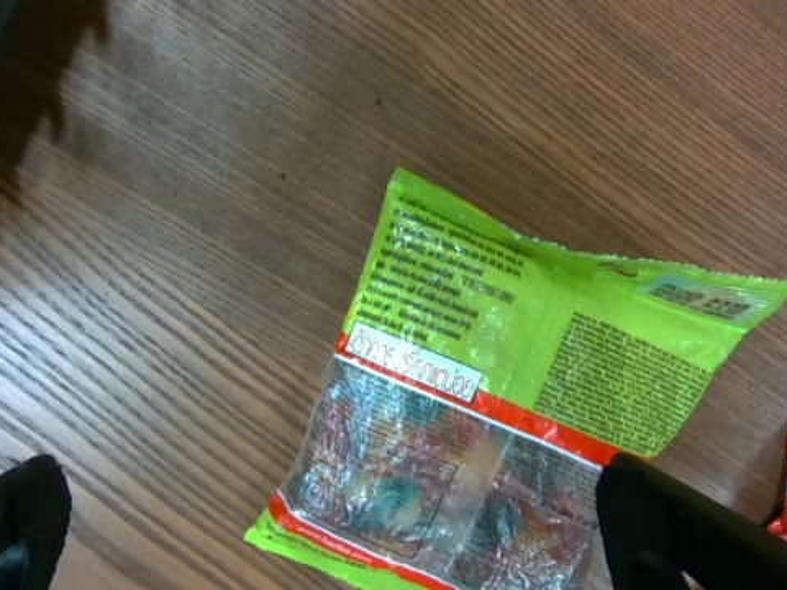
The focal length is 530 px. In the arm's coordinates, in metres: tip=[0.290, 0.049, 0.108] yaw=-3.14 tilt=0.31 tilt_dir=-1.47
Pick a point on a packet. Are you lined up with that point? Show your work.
Packet: pixel (528, 353)
Spot straight below the gripper: (343, 346)
Offset right in the image ≈ 0.066 m
Offset up in the image ≈ 0.001 m
Image right, in the arm's axes = (cos(yaw), sin(yaw)) = (cos(-3.14), sin(-3.14)) = (-1.000, -0.002)
Image up, in the arm's axes = (-sin(yaw), cos(yaw)) = (0.002, -1.000)
Move = offset right × image right + offset up × image up = 0.066 × (-1.000, -0.002) + 0.001 × (0.002, -1.000) = (-0.066, -0.001) m
Target = tip + move = (0.290, 0.049) + (-0.066, -0.001) = (0.224, 0.048) m
Length of the move = √((-0.066)² + (-0.001)²) = 0.066 m
Lined up (within 0.02 m)? 0.066 ≥ 0.02, so no
